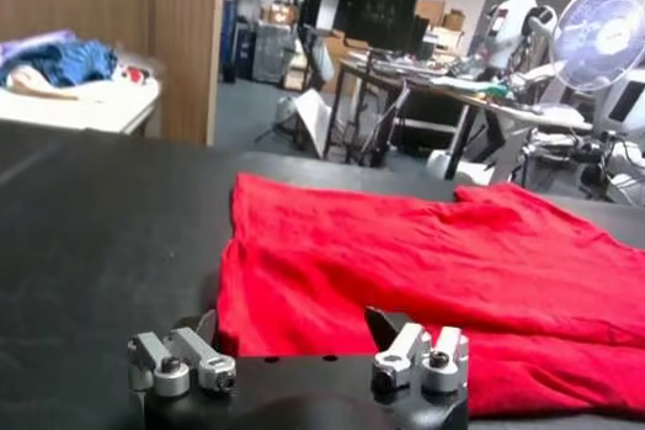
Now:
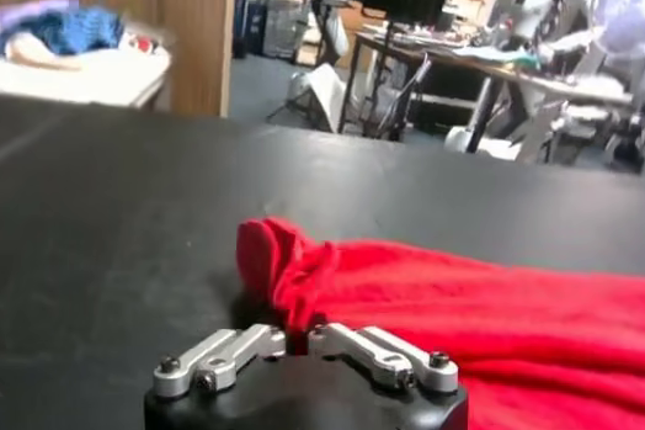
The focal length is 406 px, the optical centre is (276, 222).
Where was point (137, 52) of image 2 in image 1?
[129, 82]
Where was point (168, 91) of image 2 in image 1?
[157, 118]
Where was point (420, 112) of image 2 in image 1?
[403, 136]
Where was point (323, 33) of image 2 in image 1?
[309, 60]
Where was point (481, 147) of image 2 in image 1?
[460, 170]
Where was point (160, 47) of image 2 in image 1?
[151, 77]
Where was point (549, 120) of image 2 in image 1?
[520, 145]
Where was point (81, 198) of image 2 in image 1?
[80, 215]
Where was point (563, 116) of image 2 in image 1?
[533, 142]
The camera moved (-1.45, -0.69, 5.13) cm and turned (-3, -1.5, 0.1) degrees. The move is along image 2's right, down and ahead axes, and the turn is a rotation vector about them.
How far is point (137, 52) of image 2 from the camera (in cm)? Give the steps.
Same point in image 1: (129, 82)
Lens distortion: small
Corrected for the turn = (129, 82) rotated by (3, 1.5, -0.1) degrees = (138, 59)
Parallax in y = 59 - 52 = 7 px, too small to triangulate
Estimated depth ≈ 78.3 cm
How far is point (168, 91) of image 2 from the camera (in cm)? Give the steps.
Same point in image 1: (157, 118)
Lens distortion: small
Corrected for the turn = (157, 118) rotated by (3, 1.5, -0.1) degrees = (167, 96)
Parallax in y = 96 - 91 = 5 px, too small to triangulate
Estimated depth ≈ 103.2 cm
